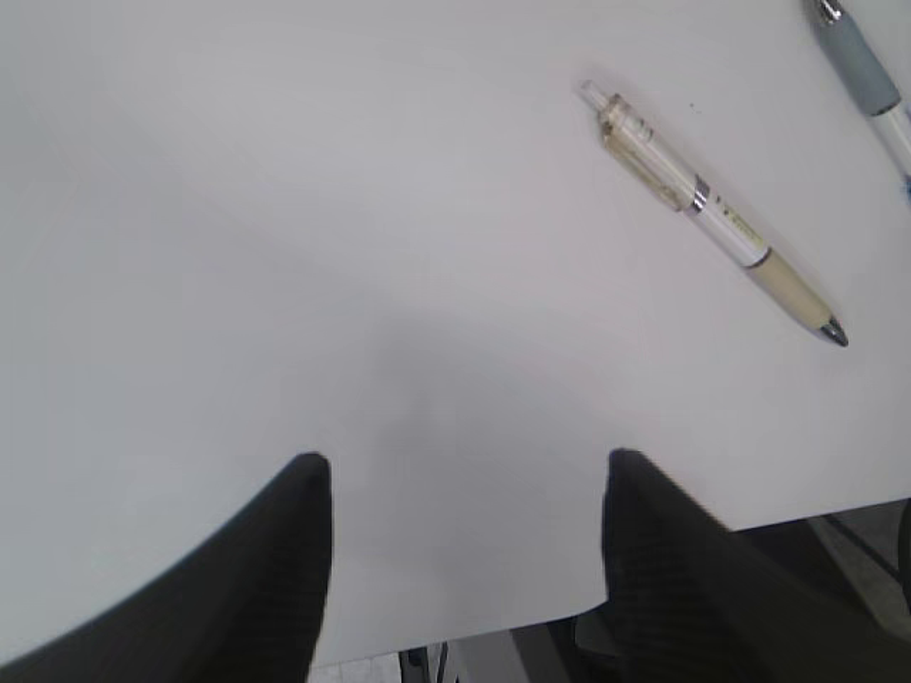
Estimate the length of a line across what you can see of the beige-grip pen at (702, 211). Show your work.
True size ≈ 15.0 cm
Endpoints: (581, 90), (833, 342)
Apparent size = √((833 - 581)² + (342 - 90)²) = 356 px
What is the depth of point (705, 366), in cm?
28.9
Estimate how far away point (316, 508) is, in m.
0.11
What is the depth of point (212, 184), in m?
0.25
